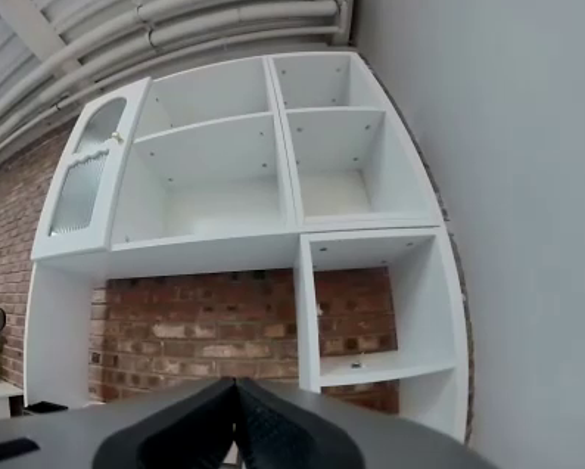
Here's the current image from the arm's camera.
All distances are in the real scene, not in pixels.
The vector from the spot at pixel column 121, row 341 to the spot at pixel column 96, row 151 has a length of 62 cm.
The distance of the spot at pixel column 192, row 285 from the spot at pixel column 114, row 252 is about 30 cm.
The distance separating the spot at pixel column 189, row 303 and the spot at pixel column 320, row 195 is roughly 54 cm.
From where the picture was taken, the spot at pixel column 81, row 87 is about 92 cm away.
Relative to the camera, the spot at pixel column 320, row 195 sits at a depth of 72 cm.
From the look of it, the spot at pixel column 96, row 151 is 46 cm from the camera.
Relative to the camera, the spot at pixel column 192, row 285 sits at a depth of 64 cm.
